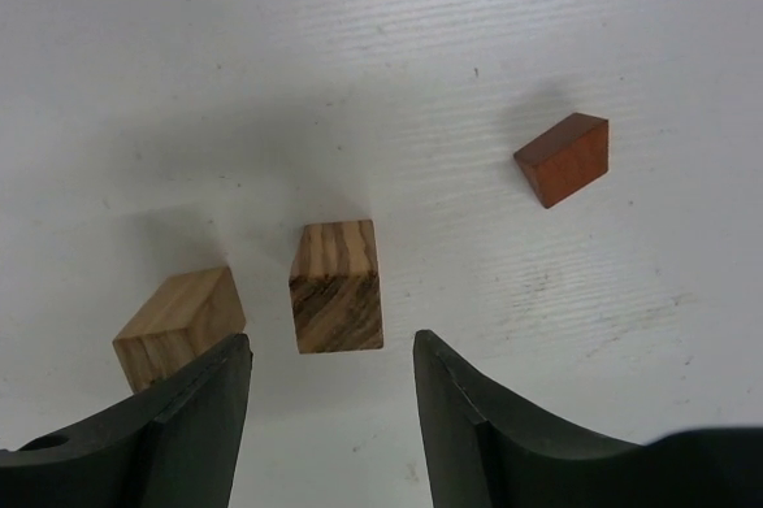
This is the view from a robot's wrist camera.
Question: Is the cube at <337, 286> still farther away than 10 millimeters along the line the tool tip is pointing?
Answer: yes

